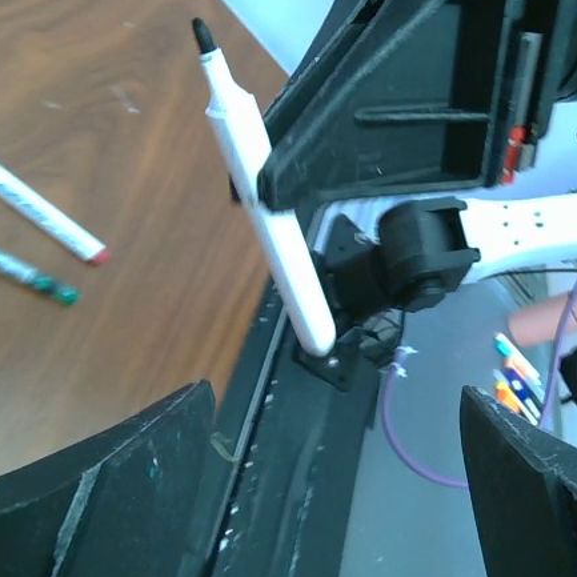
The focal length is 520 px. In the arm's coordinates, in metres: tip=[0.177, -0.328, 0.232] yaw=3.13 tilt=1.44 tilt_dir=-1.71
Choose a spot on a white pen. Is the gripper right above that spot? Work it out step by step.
White pen: pixel (235, 115)
Spot straight below the gripper: (43, 499)
Offset right in the picture ~ -0.057 m (as if seen from straight overhead; perspective puts the point's pixel right of the landing spot)
Offset up in the picture ~ 0.050 m
Picture right, in the arm's axes = (cos(yaw), sin(yaw)) = (cos(3.13), sin(3.13)) = (-1.000, 0.012)
Picture up, in the arm's axes = (-sin(yaw), cos(yaw)) = (-0.012, -1.000)
Move = offset right * picture right + offset up * picture up = -0.057 * (-1.000, 0.012) + 0.050 * (-0.012, -1.000) = (0.056, -0.051) m
Target = tip + move = (0.177, -0.328) + (0.056, -0.051) = (0.233, -0.379) m
Distance to move = sqrt(0.056**2 + (-0.051)**2) = 0.076 m
Lined up (within 0.02 m)? 0.076 >= 0.02, so no
